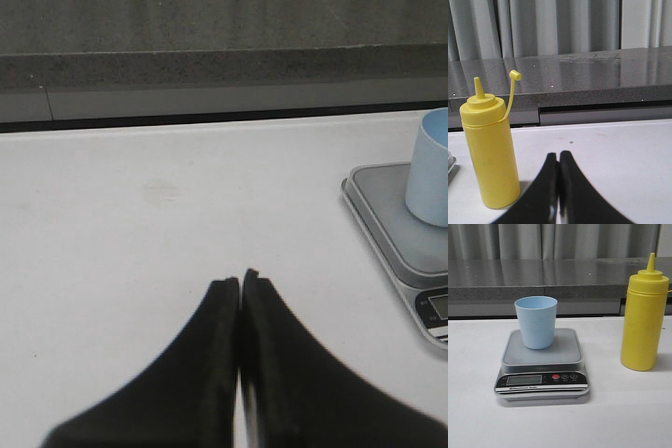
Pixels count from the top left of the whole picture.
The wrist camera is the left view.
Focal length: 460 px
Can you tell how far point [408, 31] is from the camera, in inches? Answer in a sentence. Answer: Measured from the camera, point [408, 31] is 22.6 in away.
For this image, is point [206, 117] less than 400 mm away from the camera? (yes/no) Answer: no
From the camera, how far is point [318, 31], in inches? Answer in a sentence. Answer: The z-distance from the camera to point [318, 31] is 22.2 in.
